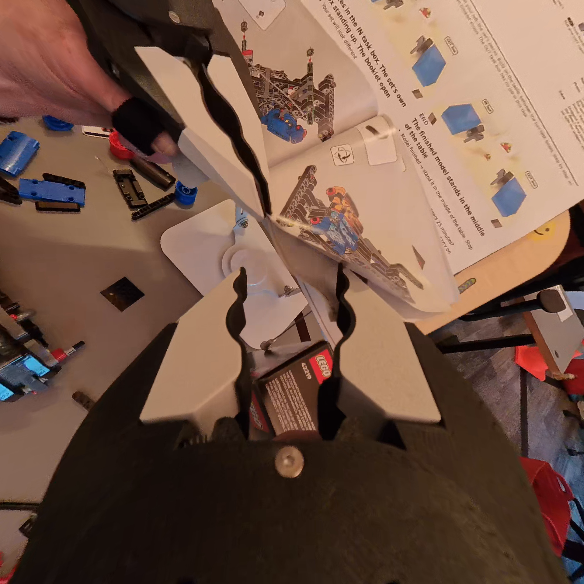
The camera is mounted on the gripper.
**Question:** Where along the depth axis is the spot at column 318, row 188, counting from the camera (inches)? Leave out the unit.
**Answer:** 7.6

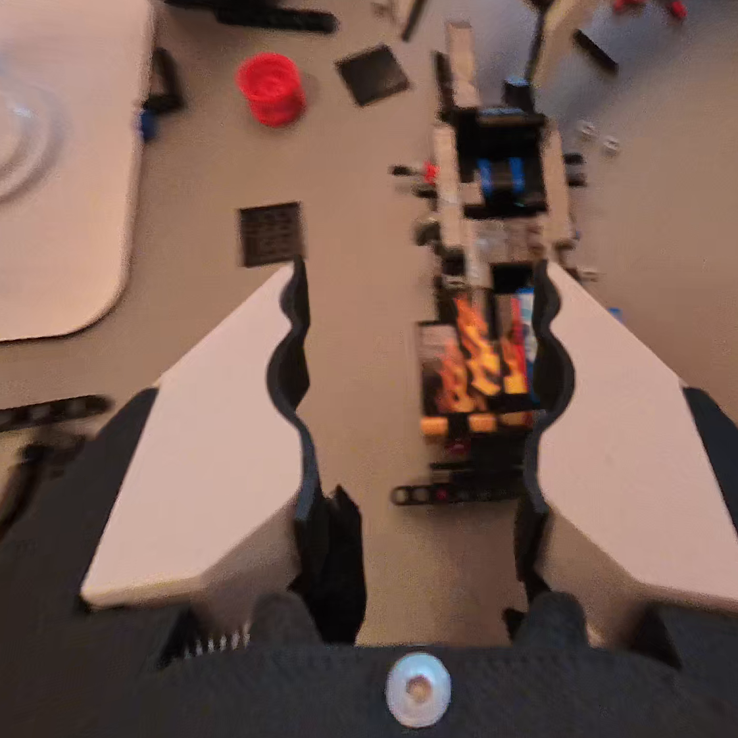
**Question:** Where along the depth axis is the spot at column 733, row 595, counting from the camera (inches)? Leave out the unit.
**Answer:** 2.3

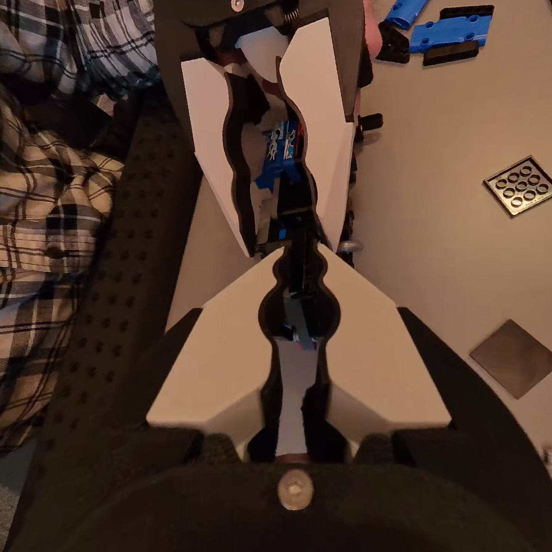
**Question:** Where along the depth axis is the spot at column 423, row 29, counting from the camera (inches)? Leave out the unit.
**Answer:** 9.6

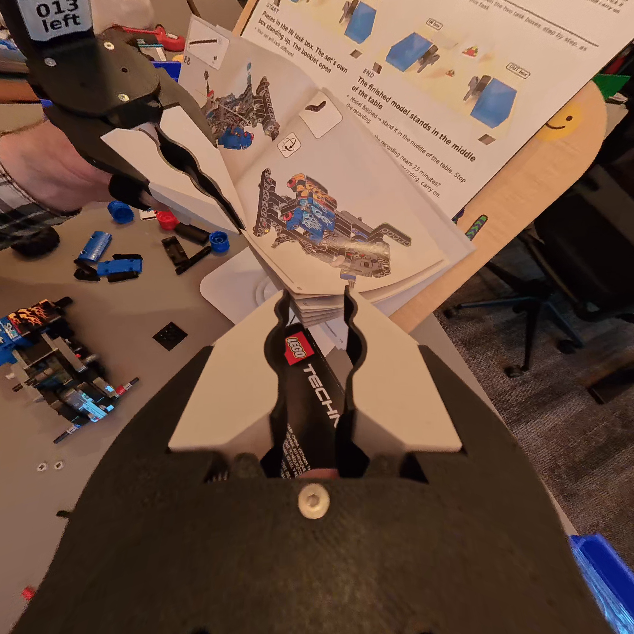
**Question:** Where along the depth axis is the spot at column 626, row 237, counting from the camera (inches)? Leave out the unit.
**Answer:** 31.8

